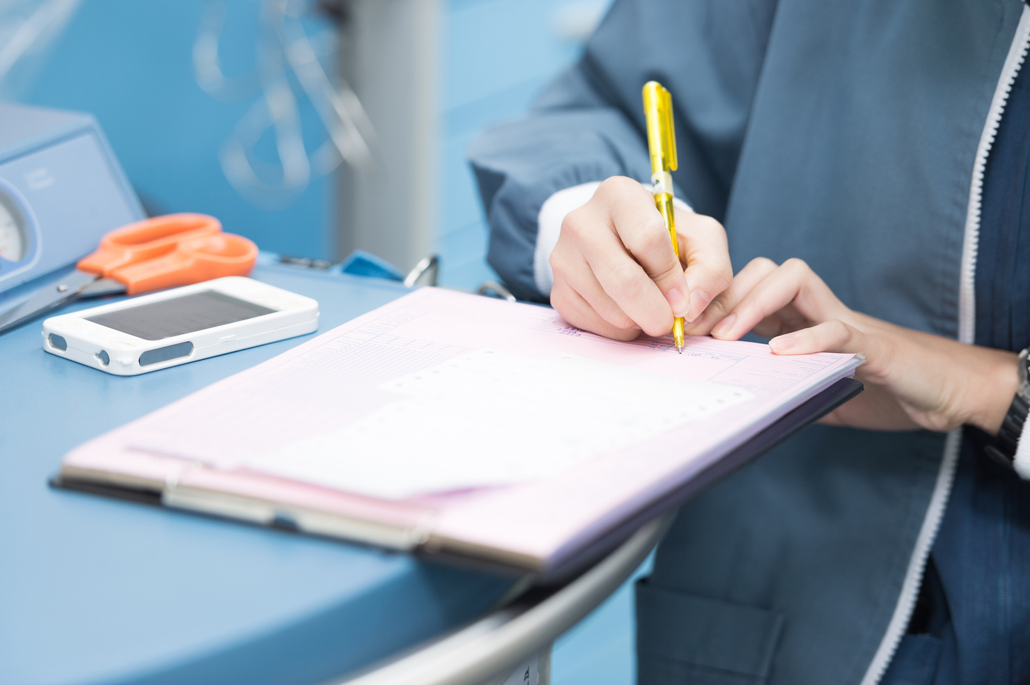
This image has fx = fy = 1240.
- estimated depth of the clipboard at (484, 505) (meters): 0.429
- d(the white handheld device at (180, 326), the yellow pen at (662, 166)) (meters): 0.248
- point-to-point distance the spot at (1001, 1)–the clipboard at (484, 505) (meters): 0.434
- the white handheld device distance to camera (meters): 0.590
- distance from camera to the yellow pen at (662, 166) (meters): 0.618
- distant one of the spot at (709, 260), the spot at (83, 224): spot at (83, 224)
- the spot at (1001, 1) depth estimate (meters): 0.667
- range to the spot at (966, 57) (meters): 0.689
